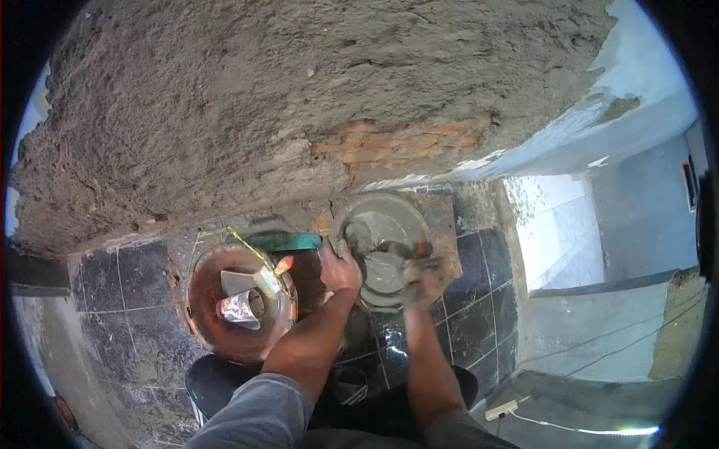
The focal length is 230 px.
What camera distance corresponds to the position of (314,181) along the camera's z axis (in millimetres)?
599

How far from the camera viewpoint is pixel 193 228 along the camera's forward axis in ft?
2.005

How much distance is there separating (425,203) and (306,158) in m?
0.562

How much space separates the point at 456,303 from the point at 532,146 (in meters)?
0.695

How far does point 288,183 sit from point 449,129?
0.436 metres

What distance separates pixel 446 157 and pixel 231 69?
2.128ft

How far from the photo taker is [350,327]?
28.01 inches

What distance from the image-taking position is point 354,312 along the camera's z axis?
2.377 ft

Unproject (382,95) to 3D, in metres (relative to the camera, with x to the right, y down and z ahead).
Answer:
(0.034, -0.205, 0.320)

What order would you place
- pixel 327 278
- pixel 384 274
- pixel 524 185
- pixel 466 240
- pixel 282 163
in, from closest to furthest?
pixel 282 163
pixel 327 278
pixel 384 274
pixel 466 240
pixel 524 185

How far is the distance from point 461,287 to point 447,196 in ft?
1.296

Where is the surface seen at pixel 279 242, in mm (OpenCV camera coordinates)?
(-236, 46, 643)

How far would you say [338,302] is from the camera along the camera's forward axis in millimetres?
473

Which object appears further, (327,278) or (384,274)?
(384,274)

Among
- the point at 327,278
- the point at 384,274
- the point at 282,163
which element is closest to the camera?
the point at 282,163

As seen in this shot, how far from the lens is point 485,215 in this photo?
1.023m

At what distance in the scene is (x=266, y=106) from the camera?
0.899 feet

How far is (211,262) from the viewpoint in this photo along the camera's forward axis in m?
0.477

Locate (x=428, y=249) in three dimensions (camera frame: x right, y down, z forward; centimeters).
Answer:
(18.9, 6.5, 63.6)

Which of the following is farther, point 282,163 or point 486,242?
point 486,242

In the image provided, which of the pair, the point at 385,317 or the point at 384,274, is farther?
the point at 385,317

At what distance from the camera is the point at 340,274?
51.8cm

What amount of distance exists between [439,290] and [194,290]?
54.5 centimetres
